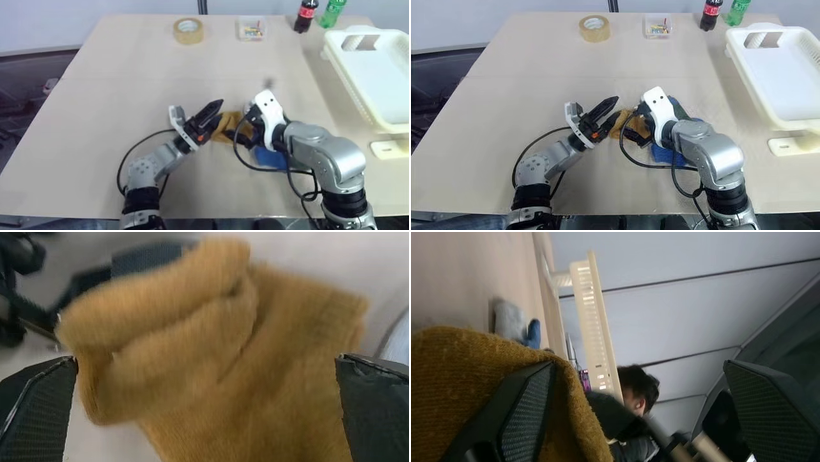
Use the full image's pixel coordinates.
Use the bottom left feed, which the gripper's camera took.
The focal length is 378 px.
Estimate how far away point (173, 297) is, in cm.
11.7
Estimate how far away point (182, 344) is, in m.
0.12
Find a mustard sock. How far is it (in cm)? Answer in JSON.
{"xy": [241, 419], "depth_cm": 12.6}
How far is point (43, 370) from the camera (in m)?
0.08
